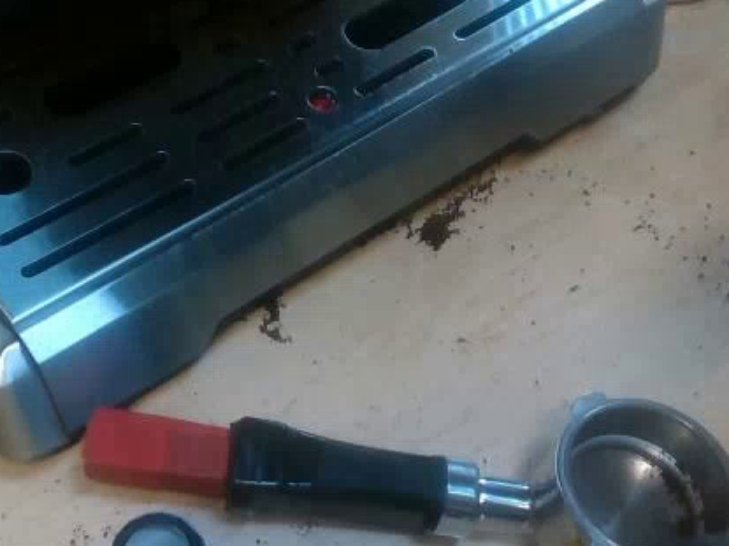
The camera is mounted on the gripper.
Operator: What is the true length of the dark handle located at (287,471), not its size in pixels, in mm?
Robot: 69
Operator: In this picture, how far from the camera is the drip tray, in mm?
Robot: 361
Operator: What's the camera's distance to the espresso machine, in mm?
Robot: 368
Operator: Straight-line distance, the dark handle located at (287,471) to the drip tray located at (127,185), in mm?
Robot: 111
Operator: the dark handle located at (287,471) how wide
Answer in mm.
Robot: 25
